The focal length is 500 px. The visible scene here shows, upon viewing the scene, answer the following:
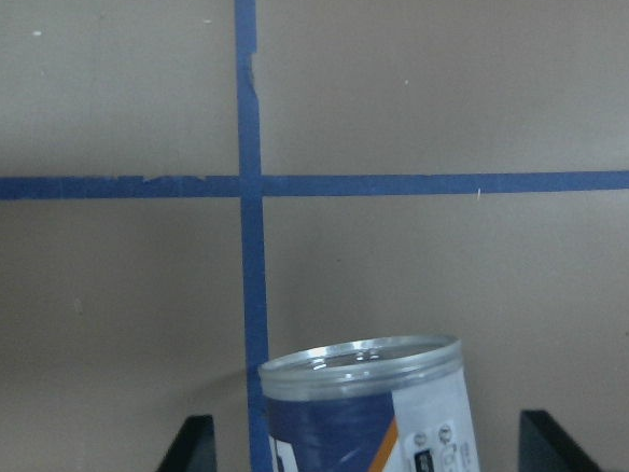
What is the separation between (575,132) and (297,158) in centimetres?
14.4

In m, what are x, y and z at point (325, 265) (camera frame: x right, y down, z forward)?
(0.005, 0.013, 0.227)

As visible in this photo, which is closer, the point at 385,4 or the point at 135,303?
the point at 135,303

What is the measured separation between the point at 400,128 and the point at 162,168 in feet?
0.368

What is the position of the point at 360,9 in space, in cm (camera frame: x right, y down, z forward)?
(2.2, -11.1, 24.6)

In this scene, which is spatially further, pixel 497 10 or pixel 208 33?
pixel 497 10

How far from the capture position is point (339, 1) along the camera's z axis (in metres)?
0.245

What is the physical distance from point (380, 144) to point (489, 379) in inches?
4.78

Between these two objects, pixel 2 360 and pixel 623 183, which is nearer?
pixel 2 360

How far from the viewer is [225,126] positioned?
0.752ft

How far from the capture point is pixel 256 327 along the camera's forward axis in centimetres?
21.9

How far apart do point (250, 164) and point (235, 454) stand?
12.6 centimetres

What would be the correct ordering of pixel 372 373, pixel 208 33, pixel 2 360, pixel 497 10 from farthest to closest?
1. pixel 497 10
2. pixel 208 33
3. pixel 2 360
4. pixel 372 373

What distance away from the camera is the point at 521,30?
25.7cm

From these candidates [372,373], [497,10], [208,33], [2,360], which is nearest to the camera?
[372,373]

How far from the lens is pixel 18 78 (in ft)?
0.721

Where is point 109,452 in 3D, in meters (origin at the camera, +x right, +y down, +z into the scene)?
(-0.084, 0.089, 0.205)

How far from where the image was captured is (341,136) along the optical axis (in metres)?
0.236

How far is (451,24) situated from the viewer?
0.251 meters

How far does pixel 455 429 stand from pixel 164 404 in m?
0.120

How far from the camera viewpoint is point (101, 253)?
215 mm

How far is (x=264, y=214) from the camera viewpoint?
226 millimetres

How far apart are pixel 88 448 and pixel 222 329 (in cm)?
7.1
